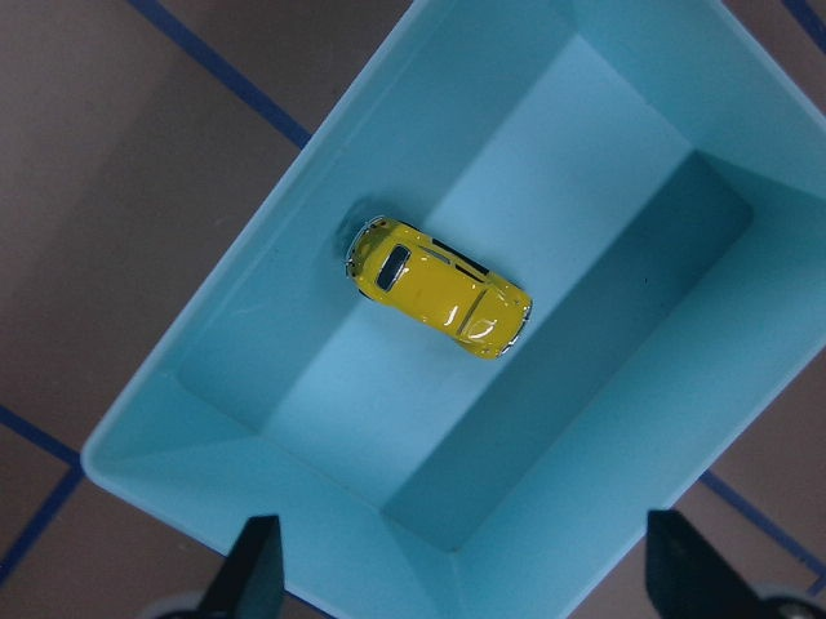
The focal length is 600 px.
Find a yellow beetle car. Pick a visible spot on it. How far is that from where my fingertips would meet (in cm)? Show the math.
Where the fingertips would meet: pixel (459, 525), depth ~ 16.0 cm
Yellow beetle car: pixel (400, 267), depth ~ 31.5 cm
Forward = object depth - fingertip depth = 31.5 - 16.0 = 15.5 cm
Right of the fingertips ~ -2.0 cm
Down from the fingertips ~ -8.0 cm
Total distance = sqrt(forward**2 + right**2 + down**2) = sqrt(15.5**2 + (-2.0)**2 + (-8.0)**2) = 17.6 cm
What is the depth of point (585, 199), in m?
0.352
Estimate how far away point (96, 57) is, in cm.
31.3
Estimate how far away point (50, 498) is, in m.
0.378
